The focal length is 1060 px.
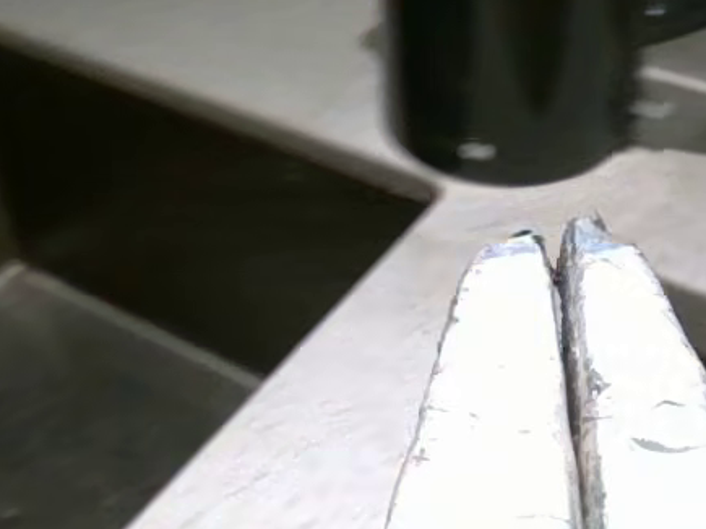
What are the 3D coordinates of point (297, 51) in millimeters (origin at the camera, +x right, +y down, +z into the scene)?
(-31, -132, 672)

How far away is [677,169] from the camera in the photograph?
576mm

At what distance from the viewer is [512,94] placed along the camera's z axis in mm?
521

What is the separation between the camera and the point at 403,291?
0.507m

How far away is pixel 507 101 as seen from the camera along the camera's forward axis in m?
0.525

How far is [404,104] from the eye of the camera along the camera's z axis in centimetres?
56.2

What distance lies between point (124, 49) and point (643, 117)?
0.323 metres

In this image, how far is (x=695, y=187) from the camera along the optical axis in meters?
0.563

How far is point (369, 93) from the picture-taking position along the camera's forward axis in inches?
24.89

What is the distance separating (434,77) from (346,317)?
0.433 ft

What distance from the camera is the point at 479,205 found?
1.812ft

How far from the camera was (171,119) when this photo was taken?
0.639 m

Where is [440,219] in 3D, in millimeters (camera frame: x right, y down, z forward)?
(48, -23, 545)

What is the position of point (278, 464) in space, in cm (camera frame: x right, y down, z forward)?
(-2.9, 8.4, 43.9)
